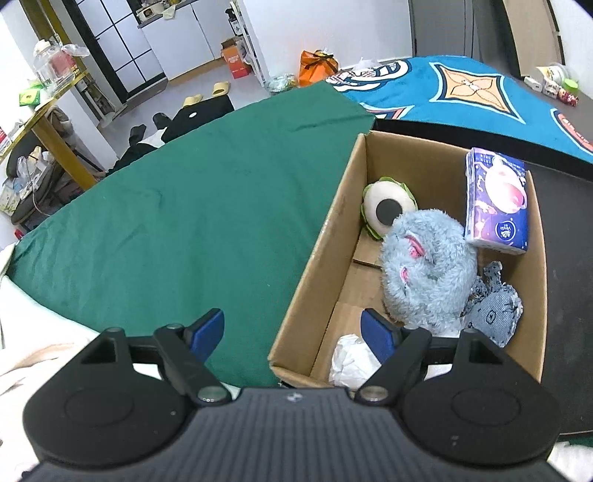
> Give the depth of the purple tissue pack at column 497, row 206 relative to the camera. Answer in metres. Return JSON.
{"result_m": 0.143}
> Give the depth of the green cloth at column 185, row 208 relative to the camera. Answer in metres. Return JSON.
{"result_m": 0.375}
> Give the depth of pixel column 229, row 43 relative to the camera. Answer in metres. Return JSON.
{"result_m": 1.514}
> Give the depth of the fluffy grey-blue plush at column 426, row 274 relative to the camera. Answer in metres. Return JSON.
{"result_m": 0.168}
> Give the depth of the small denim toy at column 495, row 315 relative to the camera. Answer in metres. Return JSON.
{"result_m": 0.141}
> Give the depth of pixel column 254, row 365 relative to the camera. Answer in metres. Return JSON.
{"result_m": 0.229}
